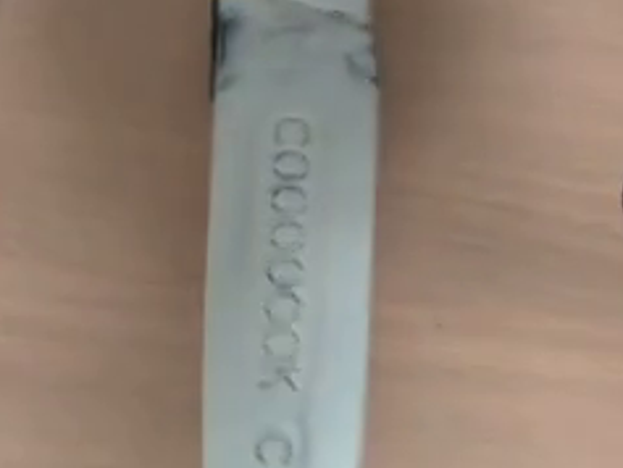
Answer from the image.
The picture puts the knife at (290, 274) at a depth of twenty centimetres.
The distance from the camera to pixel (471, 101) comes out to twenty-two centimetres.
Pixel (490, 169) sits twenty-two centimetres from the camera.
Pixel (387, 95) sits twenty-two centimetres from the camera.
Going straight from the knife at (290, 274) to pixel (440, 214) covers five centimetres.
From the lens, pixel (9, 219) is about twenty-one centimetres away.
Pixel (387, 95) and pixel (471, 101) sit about two centimetres from each other.
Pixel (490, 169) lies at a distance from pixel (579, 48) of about four centimetres.
